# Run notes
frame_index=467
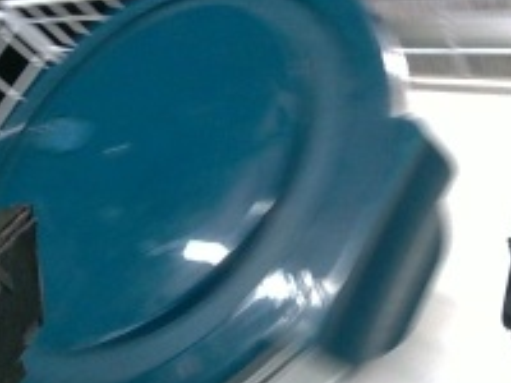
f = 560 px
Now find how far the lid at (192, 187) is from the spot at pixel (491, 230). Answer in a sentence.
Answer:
The distance of the spot at pixel (491, 230) from the lid at (192, 187) is about 9.0 centimetres.
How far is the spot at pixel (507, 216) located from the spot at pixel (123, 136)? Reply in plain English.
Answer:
Straight-line distance, the spot at pixel (507, 216) to the spot at pixel (123, 136): 11.4 centimetres.
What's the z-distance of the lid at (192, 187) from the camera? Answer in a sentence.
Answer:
Measured from the camera, the lid at (192, 187) is 13.5 centimetres away.
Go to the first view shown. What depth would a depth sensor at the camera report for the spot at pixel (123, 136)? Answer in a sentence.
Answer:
The spot at pixel (123, 136) appears at a camera distance of 16.2 centimetres.
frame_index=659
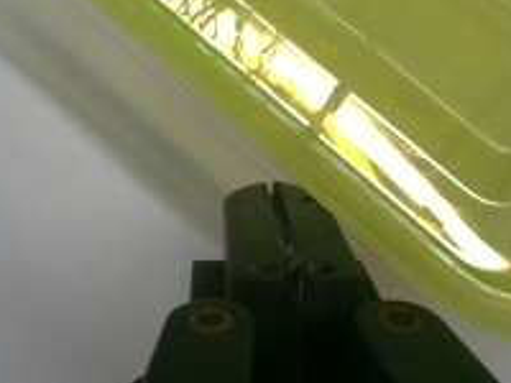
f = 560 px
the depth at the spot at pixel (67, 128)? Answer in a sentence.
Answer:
Looking through the camera, the spot at pixel (67, 128) is about 14.0 centimetres away.
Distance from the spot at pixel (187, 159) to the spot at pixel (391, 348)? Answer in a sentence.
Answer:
The vector from the spot at pixel (391, 348) to the spot at pixel (187, 159) has a length of 8.4 centimetres.
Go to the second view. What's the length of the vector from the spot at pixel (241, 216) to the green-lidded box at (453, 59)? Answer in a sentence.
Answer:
The distance from the spot at pixel (241, 216) to the green-lidded box at (453, 59) is 7.0 centimetres.
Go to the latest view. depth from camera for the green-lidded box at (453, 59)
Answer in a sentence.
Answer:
The image puts the green-lidded box at (453, 59) at a depth of 13.3 centimetres.
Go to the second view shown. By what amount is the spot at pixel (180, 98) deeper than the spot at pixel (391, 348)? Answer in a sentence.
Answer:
The camera's distance to the spot at pixel (180, 98) is greater than its distance to the spot at pixel (391, 348) by 7.2 centimetres.
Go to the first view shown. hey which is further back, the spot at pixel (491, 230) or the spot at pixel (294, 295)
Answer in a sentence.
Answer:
Between the spot at pixel (491, 230) and the spot at pixel (294, 295), the greater distance from the camera belongs to the spot at pixel (491, 230).
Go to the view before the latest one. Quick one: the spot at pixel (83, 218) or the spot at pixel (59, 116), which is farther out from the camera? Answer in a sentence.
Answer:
When the spot at pixel (59, 116) and the spot at pixel (83, 218) are compared by camera distance, the farther is the spot at pixel (59, 116).
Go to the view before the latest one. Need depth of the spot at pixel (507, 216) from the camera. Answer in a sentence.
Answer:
As far as I can tell, the spot at pixel (507, 216) is 16.6 centimetres from the camera.
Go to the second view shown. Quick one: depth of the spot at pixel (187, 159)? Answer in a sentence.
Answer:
The z-distance from the camera to the spot at pixel (187, 159) is 13.9 centimetres.
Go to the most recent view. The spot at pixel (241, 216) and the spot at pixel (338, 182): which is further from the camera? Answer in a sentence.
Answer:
Between the spot at pixel (241, 216) and the spot at pixel (338, 182), the more distant from the lens is the spot at pixel (338, 182).
